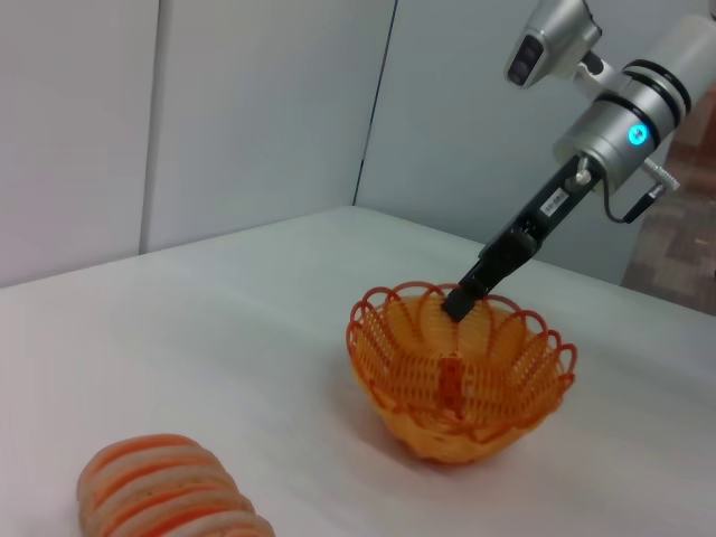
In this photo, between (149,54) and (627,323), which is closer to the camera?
(149,54)

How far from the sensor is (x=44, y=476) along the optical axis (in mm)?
306

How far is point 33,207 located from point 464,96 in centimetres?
54.3

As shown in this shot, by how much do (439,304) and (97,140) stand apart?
0.918 ft

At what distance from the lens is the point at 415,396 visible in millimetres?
409

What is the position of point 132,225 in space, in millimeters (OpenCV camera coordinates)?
(-182, -39, 573)

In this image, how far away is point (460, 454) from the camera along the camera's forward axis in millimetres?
358

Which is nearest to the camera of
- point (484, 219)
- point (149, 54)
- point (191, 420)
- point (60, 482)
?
point (60, 482)

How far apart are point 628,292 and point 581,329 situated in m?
0.183

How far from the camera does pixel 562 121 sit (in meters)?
0.813

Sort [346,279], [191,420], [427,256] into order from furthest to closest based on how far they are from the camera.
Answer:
[427,256] → [346,279] → [191,420]

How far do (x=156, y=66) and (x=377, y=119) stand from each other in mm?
408

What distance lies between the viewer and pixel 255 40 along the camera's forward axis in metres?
0.630

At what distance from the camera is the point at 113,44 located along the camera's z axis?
49.4 centimetres

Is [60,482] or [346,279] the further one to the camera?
[346,279]

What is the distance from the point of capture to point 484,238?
0.882 m

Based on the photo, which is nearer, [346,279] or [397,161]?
[346,279]

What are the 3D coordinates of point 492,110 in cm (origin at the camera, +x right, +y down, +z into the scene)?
(17.4, -19.8, 83.9)

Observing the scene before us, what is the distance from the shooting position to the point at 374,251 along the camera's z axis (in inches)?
29.33

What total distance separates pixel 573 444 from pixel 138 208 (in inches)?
15.07

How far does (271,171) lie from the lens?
727 millimetres

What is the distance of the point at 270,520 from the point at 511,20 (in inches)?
26.83

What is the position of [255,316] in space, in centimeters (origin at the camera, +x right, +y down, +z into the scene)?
(-7.2, 3.4, 51.6)
